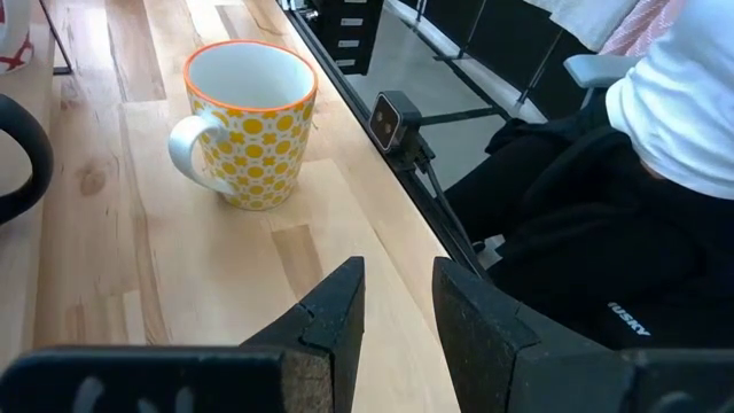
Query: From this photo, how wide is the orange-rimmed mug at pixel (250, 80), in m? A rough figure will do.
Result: Something like 0.07 m.
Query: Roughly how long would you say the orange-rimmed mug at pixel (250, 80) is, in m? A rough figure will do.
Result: I make the orange-rimmed mug at pixel (250, 80) about 0.12 m.
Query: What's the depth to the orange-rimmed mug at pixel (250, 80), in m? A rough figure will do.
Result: Looks like 0.28 m.
